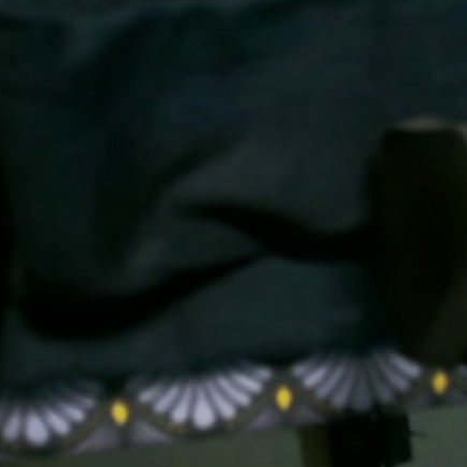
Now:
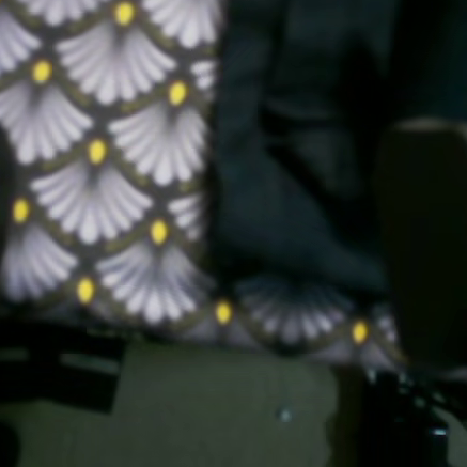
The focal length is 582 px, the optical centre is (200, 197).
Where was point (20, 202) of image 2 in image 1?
out of view
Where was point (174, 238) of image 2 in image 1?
out of view
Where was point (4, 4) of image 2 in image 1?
out of view
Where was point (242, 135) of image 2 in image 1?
out of view
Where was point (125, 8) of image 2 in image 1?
out of view
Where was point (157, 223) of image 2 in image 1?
out of view
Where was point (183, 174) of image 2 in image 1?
out of view
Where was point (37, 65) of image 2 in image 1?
out of view
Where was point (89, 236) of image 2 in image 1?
out of view
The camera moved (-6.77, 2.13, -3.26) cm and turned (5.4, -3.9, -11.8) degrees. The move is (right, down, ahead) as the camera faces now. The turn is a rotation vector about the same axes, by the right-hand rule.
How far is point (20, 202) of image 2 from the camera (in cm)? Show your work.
In image 1: out of view, so can't triangulate
Depth ~ 16.3 cm
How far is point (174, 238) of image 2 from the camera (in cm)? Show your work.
In image 1: out of view, so can't triangulate
Depth ~ 16.5 cm
